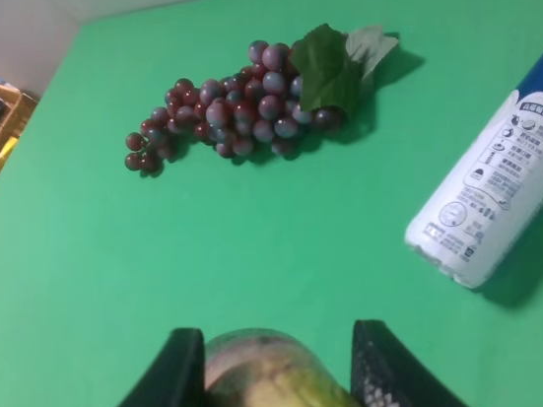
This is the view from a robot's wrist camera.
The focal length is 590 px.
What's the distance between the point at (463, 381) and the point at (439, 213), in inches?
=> Estimated: 3.5 in.
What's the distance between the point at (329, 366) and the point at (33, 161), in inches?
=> Estimated: 20.5 in.
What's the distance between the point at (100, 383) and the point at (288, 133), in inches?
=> Estimated: 9.8 in.
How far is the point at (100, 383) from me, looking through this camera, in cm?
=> Depth: 47.4 cm.
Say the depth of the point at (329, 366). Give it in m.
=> Its depth is about 0.367 m.
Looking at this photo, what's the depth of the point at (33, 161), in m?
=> I'd estimate 0.737 m.
